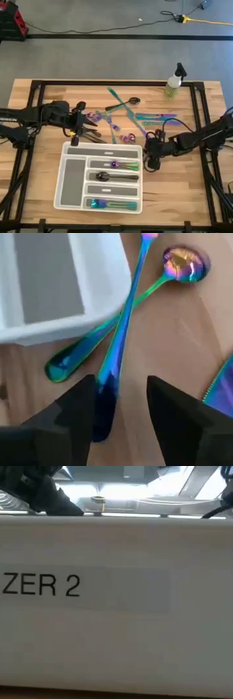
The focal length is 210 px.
The horizontal and vertical correction to target the iridescent spoon handle located at (x=116, y=356) is 0cm to the left and 1cm up.
